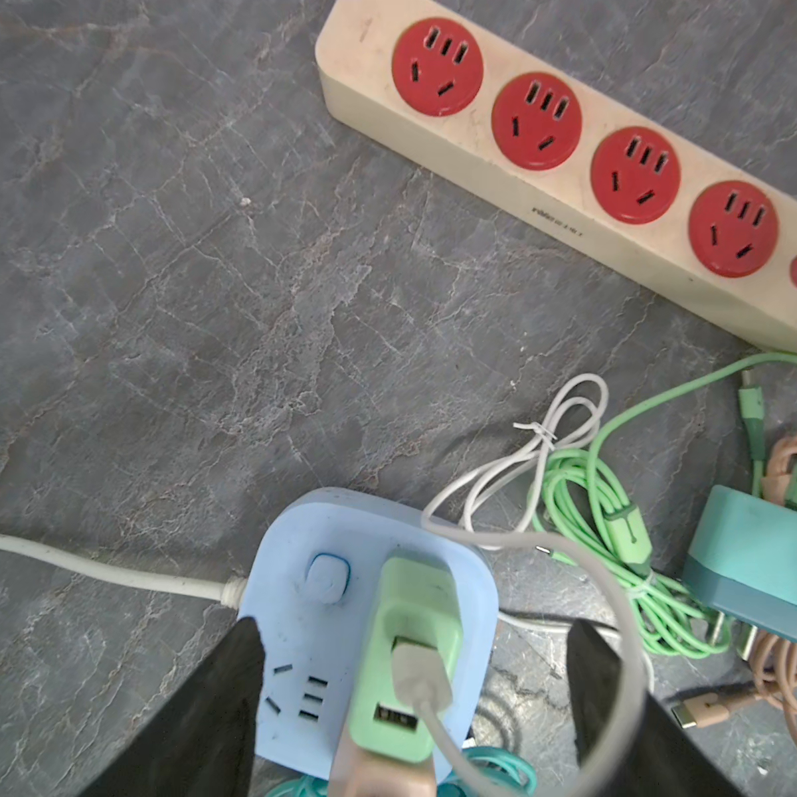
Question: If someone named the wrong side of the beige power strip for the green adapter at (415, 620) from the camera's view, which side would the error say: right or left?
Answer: right

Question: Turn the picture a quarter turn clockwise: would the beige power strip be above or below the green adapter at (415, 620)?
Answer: below

